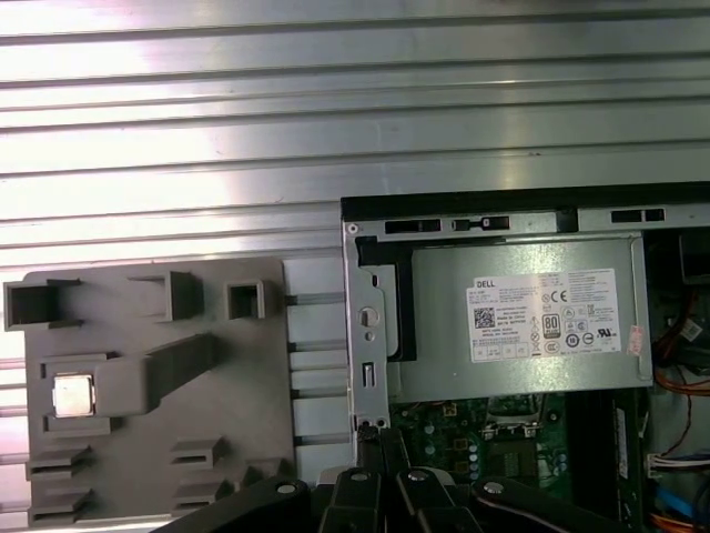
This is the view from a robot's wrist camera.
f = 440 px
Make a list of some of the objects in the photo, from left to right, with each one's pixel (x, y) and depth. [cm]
silver CPU chip: [73, 394], 35.0 cm
green circuit board: [454, 436], 35.6 cm

